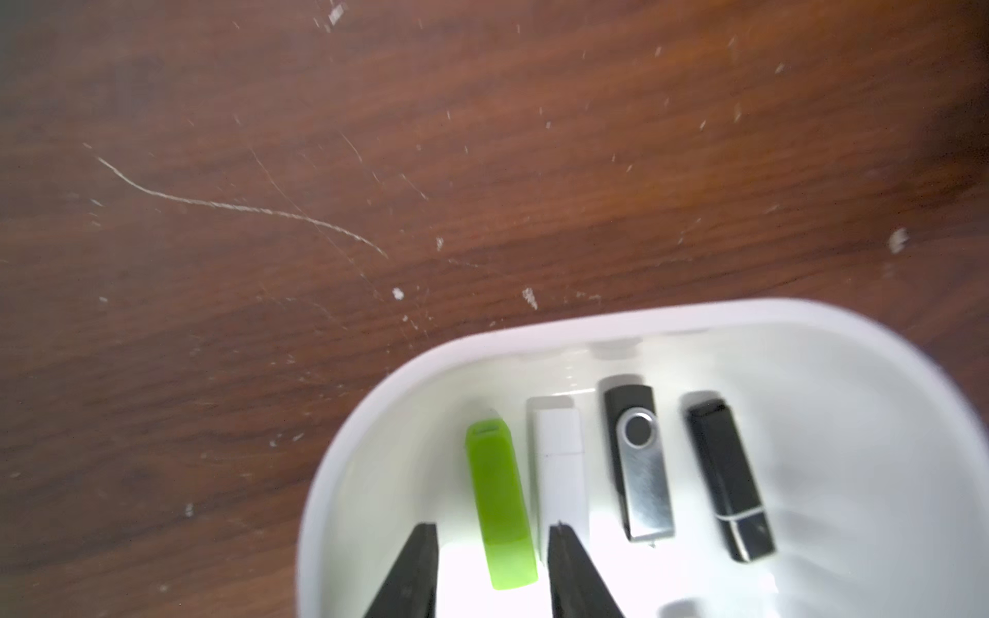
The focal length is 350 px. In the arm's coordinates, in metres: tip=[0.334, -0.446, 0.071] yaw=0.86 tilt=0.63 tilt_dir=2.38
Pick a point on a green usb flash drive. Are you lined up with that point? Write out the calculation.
Green usb flash drive: at (499, 500)
Where the gripper would land, going straight down: (491, 488)
Offset right in the image ≈ 0.003 m
Offset up in the image ≈ -0.004 m
Image right, in the arm's axes = (cos(yaw), sin(yaw)) = (cos(0.86), sin(0.86)) = (0.652, 0.758)
Image up, in the arm's axes = (-sin(yaw), cos(yaw)) = (-0.758, 0.652)
Move = offset right × image right + offset up × image up = 0.003 × (0.652, 0.758) + (-0.004) × (-0.758, 0.652) = (0.005, 0.000) m
New position = tip + move = (0.334, -0.446) + (0.005, 0.000) = (0.339, -0.446) m
Length of the move = √(0.005² + 0.000²) = 0.005 m
Lined up (within 0.02 m)? 0.005 < 0.02, so yes
